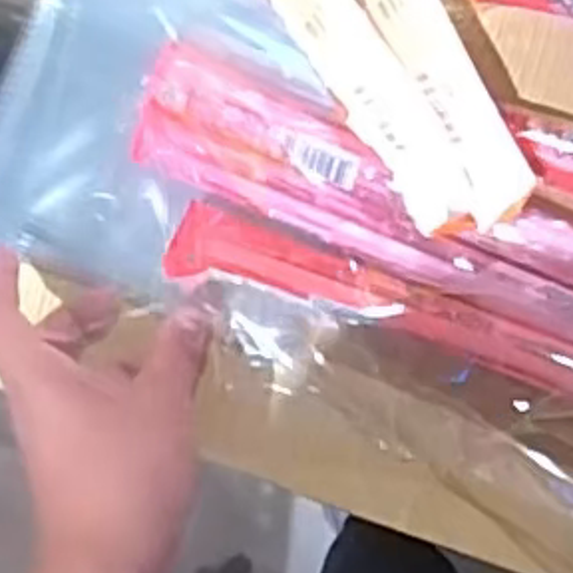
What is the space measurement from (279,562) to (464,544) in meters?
0.845

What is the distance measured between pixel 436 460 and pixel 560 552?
0.068 m

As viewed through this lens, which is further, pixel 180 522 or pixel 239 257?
pixel 239 257

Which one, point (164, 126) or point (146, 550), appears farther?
point (164, 126)

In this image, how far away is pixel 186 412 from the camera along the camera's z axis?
1.522ft

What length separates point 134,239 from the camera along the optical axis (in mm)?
519

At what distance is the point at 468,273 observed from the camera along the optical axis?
0.478 m

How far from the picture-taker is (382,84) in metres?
0.476

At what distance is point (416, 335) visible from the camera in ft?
1.599

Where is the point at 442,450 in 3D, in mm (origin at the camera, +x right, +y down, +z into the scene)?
(71, 74, 504)

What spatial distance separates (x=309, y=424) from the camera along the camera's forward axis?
514 millimetres

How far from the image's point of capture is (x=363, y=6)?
1.591ft

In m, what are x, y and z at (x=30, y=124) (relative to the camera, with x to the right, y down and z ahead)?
(-0.123, -0.079, 0.539)

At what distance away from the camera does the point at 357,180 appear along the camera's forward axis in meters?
0.490

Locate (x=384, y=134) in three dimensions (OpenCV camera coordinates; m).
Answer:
(0.042, -0.065, 0.469)

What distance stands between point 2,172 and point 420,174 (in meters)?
0.208

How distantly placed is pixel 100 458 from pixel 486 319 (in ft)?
0.561

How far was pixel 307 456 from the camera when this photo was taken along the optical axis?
51.5 cm

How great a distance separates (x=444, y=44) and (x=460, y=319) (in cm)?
12.0

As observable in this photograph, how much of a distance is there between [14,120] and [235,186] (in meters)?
0.121
